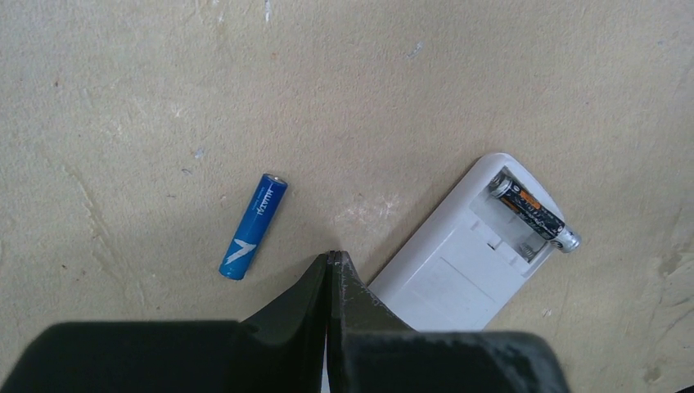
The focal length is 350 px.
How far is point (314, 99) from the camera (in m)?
0.132
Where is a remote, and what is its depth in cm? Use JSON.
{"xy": [458, 271], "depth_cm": 14.6}
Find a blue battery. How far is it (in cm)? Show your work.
Location: (253, 227)
Opposite edges: (228, 278), (276, 177)
Size in the image = sqrt((276 - 228)^2 + (278 - 177)^2) = 112 px
Physical size: about 4.3 cm
Depth = focal length * physical size / size in the image = 350 * 4.3 / 112 = 13.4 cm
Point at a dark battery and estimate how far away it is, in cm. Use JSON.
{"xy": [533, 211], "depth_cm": 14.4}
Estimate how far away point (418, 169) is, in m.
0.148
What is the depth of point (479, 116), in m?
0.148
